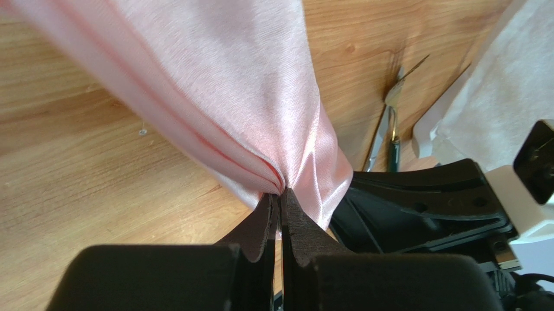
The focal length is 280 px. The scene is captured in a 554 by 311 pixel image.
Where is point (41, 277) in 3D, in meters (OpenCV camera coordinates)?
(-0.105, 0.052, 0.122)

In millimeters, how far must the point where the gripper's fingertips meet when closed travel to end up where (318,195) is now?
29

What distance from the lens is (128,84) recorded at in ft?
0.34

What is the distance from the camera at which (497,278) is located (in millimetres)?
195

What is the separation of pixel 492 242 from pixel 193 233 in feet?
0.59

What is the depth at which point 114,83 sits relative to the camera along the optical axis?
101 millimetres

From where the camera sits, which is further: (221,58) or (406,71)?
(406,71)

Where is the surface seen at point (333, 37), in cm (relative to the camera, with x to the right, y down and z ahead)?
(3.1, -7.1, 16.3)

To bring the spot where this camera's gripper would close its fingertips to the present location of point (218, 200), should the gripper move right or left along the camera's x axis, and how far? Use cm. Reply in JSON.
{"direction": "left", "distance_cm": 3.7}

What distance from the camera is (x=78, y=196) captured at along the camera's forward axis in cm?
11.4

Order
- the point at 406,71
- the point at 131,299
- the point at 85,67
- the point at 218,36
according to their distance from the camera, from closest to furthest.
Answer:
the point at 131,299 < the point at 85,67 < the point at 218,36 < the point at 406,71

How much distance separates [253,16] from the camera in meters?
0.12

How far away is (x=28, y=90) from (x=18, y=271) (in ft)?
0.26

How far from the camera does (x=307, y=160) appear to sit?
0.494 ft

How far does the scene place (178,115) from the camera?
11.7cm

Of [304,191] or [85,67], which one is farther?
[304,191]

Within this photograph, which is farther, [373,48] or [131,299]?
[373,48]

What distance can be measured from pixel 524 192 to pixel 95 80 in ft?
0.79

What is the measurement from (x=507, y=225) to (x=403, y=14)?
0.501 ft

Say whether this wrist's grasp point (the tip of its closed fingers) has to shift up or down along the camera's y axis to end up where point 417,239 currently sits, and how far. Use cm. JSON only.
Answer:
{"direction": "down", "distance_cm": 3.5}

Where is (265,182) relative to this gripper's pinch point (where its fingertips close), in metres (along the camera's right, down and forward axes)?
(-0.007, -0.007, -0.012)

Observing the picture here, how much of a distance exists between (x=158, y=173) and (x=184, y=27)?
6.7 cm

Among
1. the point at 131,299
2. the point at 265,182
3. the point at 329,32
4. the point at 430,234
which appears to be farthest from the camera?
the point at 430,234

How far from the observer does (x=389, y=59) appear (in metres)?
0.22

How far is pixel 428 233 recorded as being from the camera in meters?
0.18

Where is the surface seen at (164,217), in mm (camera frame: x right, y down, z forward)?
(-62, 32, 150)
